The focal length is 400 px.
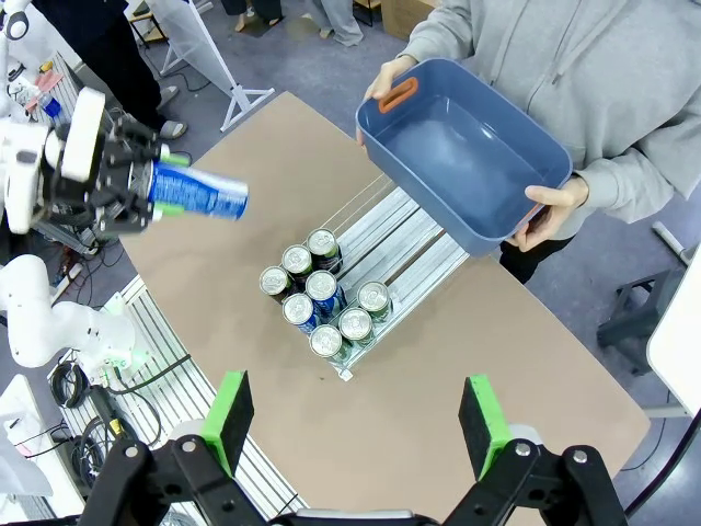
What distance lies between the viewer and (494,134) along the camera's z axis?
23.48 inches

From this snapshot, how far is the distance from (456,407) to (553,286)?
47.23 inches

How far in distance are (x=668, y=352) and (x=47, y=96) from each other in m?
2.512

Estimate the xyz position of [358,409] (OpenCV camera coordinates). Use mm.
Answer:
(17, 254, 707)

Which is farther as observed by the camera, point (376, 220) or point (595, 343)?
point (595, 343)

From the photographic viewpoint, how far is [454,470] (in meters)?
0.646

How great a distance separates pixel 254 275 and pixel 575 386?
2.281 ft

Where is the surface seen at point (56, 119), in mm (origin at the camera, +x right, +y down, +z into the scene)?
(-1355, -707, 1360)

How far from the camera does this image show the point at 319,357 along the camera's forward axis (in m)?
0.748

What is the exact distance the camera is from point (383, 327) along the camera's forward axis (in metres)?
0.742

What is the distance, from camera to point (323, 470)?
67.8cm

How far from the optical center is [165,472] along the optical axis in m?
0.090

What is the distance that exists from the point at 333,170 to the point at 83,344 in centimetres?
72.8

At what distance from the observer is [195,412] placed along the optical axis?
875 millimetres

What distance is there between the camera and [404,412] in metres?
0.693

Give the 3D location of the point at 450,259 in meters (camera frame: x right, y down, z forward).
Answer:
(0.200, -0.028, 0.766)

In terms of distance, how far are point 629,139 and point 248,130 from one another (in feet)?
2.806

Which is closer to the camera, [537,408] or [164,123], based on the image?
[537,408]

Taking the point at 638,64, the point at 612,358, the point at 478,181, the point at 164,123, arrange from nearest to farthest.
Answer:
the point at 638,64
the point at 478,181
the point at 612,358
the point at 164,123

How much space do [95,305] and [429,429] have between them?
6.398 ft

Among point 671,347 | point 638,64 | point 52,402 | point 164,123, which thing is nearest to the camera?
point 638,64

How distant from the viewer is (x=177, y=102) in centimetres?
223.3

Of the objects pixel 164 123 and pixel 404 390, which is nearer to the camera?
pixel 404 390
